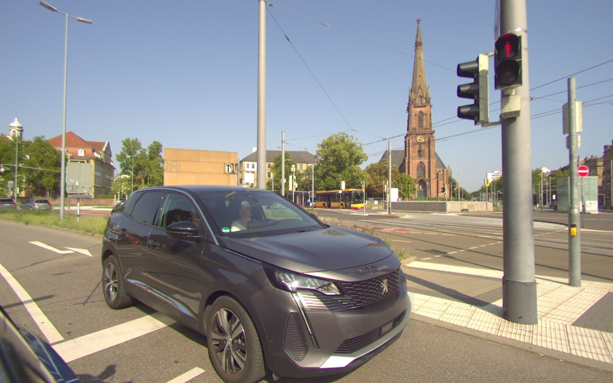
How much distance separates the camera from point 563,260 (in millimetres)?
8039

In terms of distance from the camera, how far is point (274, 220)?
3920 mm

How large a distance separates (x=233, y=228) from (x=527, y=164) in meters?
3.78

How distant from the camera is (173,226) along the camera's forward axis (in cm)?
414

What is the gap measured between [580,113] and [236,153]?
40.5 meters

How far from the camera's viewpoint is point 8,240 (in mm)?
11764

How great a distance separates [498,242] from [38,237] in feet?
56.2

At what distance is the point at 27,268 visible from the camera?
6.93 metres

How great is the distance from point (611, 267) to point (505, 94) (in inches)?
236

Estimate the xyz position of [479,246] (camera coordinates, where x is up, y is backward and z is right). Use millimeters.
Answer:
(-1720, -10520, 5537)

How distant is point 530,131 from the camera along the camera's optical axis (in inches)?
146

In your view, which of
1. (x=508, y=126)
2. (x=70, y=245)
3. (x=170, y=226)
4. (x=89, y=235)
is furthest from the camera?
(x=89, y=235)

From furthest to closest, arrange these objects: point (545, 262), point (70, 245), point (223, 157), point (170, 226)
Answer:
point (223, 157)
point (70, 245)
point (545, 262)
point (170, 226)

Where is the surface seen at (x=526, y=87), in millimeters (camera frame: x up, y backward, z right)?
(1141, -3692, 2482)

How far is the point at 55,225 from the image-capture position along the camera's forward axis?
1566cm

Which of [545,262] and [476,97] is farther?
[545,262]

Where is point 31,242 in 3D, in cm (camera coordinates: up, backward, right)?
(-172, -1112, -950)

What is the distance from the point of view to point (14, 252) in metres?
9.08

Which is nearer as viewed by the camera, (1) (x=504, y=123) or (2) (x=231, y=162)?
(1) (x=504, y=123)

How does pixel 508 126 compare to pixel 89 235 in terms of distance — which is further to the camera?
pixel 89 235

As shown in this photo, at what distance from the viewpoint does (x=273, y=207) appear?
4376 millimetres

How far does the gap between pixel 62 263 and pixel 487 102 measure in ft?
28.7

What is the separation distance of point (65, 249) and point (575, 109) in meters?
12.6
